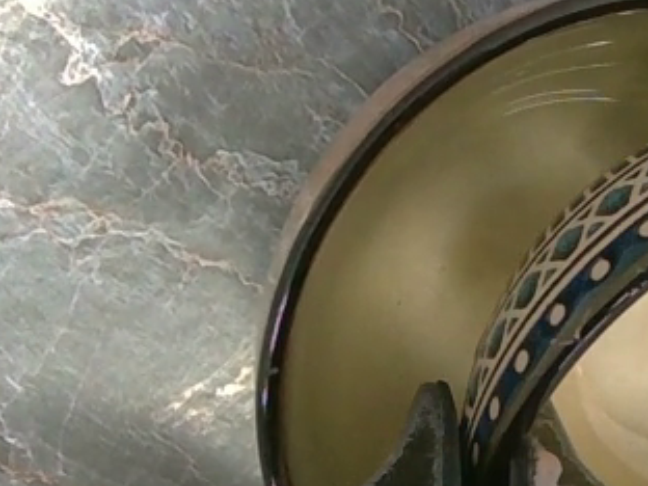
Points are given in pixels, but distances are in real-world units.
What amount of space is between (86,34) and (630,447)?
128mm

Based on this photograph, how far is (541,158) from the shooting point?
14.8 cm

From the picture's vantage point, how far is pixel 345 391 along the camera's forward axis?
0.14 meters

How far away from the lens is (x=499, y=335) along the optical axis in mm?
114

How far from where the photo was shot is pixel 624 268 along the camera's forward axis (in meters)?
0.10

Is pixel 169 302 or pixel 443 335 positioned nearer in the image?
pixel 443 335

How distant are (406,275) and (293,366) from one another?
24mm

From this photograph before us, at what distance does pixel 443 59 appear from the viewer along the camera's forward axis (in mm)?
127

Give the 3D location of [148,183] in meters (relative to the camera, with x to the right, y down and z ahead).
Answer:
(-0.034, -0.012, 0.190)

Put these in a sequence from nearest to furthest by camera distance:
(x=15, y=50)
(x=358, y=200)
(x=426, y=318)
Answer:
(x=358, y=200)
(x=426, y=318)
(x=15, y=50)

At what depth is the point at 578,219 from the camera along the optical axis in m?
0.11

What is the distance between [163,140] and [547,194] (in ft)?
0.26

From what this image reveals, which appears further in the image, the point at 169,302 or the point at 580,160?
the point at 169,302

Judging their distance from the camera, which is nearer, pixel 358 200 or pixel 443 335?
pixel 358 200

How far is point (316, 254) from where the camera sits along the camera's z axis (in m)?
0.13

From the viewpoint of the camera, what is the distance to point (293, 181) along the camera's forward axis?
0.19m

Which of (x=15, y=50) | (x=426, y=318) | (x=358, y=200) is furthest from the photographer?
(x=15, y=50)

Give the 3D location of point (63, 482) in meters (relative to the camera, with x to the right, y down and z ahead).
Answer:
(-0.055, 0.053, 0.207)

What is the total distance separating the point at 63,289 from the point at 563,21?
0.12 meters

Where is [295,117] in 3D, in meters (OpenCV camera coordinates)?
(-0.005, -0.026, 0.190)

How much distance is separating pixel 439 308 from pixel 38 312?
88mm

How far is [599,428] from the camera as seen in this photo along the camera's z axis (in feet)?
0.53

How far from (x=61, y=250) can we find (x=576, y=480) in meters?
0.13
